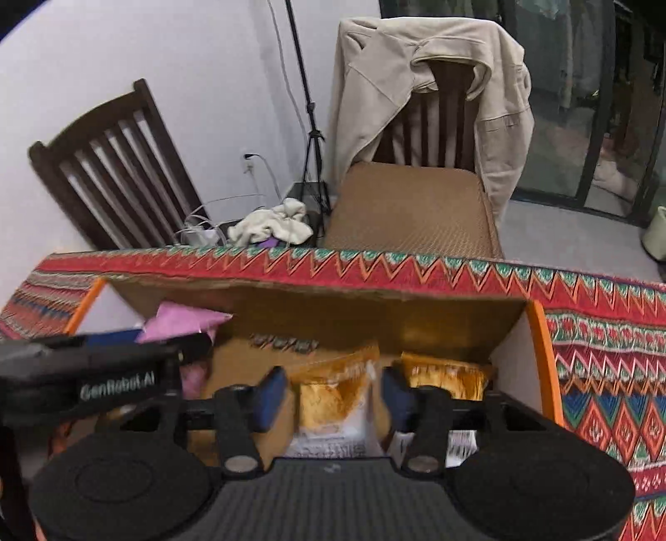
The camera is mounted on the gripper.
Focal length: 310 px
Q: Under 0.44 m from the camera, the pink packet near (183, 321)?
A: Yes
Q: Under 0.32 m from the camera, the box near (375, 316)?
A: Yes
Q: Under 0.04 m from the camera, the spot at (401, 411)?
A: No
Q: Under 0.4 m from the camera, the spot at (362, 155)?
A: No
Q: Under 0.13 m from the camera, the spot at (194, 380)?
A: No
